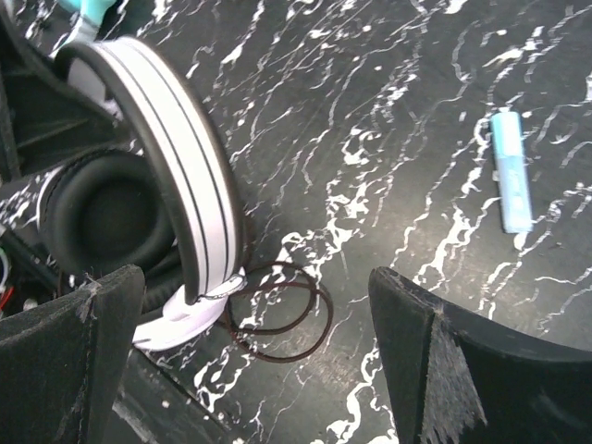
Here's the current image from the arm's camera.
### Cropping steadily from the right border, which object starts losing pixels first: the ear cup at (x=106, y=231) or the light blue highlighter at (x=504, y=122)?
the light blue highlighter

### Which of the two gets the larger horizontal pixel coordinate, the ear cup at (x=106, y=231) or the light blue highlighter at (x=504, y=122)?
the light blue highlighter

